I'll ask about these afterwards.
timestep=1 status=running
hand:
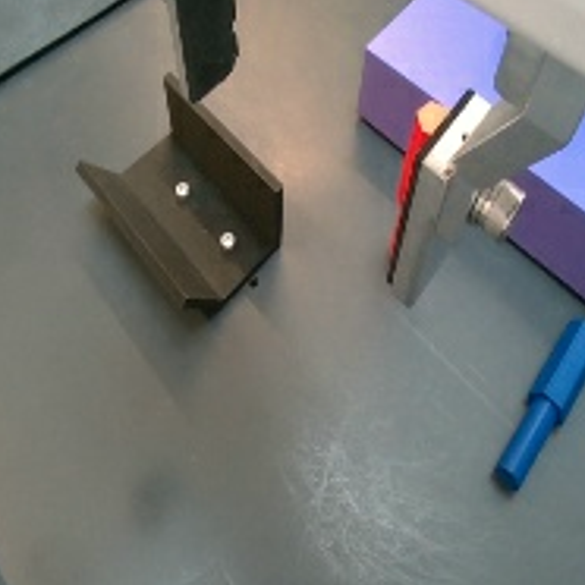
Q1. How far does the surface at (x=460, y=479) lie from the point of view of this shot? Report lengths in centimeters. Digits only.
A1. 29

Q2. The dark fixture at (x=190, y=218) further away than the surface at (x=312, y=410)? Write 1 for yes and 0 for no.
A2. 1

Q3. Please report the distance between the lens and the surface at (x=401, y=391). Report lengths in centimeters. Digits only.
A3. 32

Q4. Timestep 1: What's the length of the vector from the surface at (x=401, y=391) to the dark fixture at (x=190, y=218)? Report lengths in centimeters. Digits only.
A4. 17

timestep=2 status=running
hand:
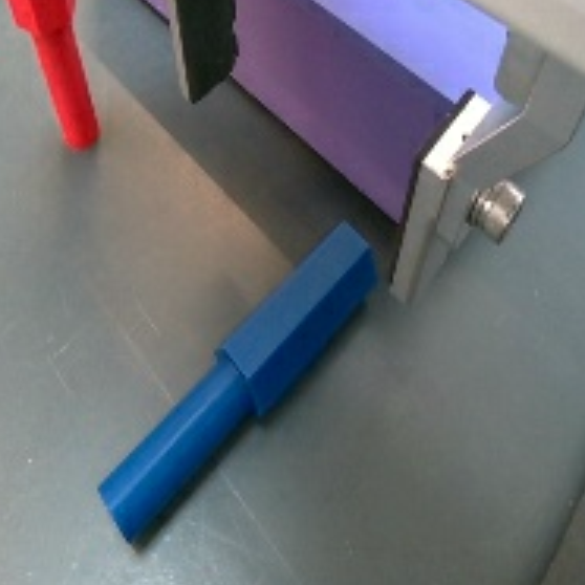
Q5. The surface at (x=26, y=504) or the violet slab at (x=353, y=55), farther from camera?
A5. violet slab at (x=353, y=55)

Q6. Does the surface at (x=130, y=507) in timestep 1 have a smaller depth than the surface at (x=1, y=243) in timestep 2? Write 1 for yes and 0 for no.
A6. 0

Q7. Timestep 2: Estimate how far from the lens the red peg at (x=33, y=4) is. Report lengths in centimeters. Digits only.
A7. 16

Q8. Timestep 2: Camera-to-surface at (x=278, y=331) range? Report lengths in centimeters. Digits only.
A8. 15

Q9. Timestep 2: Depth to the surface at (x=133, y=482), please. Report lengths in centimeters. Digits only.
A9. 13

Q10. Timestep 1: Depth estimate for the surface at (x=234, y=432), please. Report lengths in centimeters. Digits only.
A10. 30

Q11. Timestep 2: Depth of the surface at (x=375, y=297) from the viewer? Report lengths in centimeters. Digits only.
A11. 18

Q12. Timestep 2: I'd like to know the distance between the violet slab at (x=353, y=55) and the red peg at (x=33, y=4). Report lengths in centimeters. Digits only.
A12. 11

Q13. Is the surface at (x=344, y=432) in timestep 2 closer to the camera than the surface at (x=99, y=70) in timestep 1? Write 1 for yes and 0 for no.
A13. 1

